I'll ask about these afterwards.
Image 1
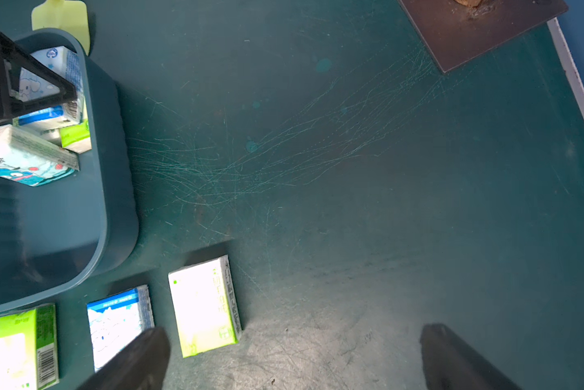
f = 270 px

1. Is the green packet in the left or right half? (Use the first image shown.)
left
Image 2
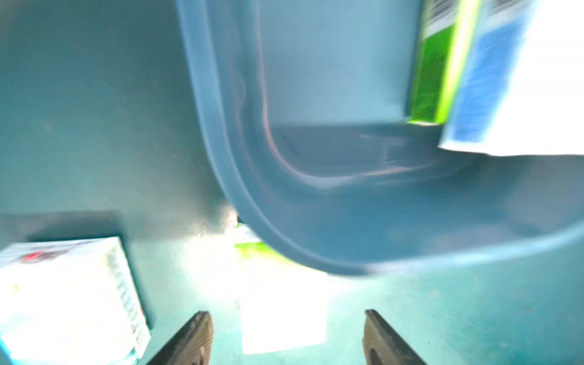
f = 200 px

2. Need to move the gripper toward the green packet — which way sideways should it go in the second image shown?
right
